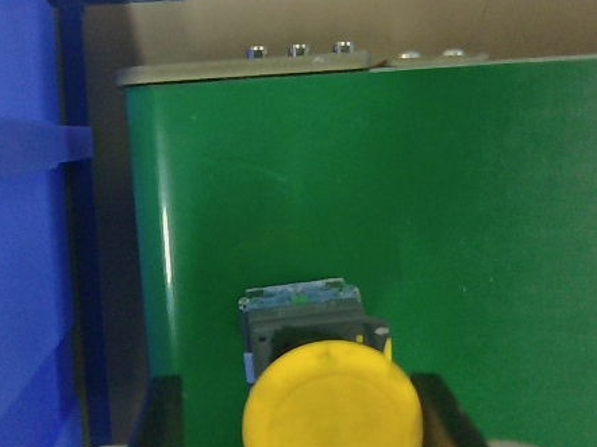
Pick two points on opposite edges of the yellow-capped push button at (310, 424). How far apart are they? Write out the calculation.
Actual span ≈ 4.0 cm
Endpoints: (243, 424), (420, 424)
Apparent span = 420 - 243 = 177 px
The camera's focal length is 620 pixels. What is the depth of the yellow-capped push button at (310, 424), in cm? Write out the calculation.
Distance from the camera = focal length * actual span / apparent span = 620 * 4.0 / 177 = 14.0 cm
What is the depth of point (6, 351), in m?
0.178
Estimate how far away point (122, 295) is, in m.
0.265
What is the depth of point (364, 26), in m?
0.259
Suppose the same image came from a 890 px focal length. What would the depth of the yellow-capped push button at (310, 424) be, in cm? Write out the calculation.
Distance from the camera = focal length * actual span / apparent span = 890 * 4.0 / 177 = 20.1 cm
